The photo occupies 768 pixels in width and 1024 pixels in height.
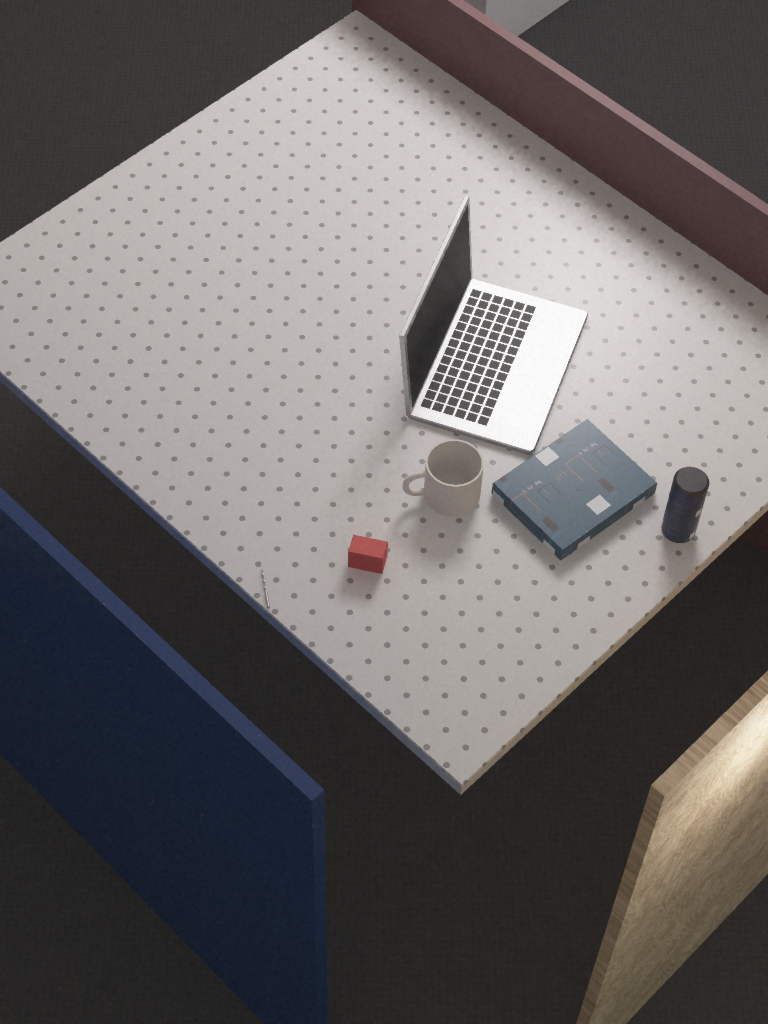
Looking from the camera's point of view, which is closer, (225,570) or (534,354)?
(225,570)

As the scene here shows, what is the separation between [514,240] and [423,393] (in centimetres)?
37.8

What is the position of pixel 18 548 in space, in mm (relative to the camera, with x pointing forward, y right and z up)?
(2414, -475, -47)

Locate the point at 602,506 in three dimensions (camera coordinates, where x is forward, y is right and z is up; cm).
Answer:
(283.1, 33.3, 0.8)

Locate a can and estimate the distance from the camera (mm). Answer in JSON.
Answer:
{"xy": [685, 504], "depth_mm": 2743}

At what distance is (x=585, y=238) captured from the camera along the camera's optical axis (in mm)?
3181

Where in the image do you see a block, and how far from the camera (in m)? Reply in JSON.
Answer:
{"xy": [367, 554], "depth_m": 2.758}

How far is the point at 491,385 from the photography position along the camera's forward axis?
2.981 m

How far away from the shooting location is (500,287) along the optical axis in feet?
10.167

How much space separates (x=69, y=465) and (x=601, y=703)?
1143 mm

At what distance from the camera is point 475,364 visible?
300.5 centimetres

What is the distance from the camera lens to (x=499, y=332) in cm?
304.4

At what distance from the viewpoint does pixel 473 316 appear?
3.062m

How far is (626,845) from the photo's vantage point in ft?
10.618

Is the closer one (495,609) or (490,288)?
(495,609)

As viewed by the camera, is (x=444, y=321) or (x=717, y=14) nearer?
(x=444, y=321)

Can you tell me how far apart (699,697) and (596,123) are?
105.1cm

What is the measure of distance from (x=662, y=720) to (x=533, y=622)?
723mm

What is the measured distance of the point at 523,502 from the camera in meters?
2.832
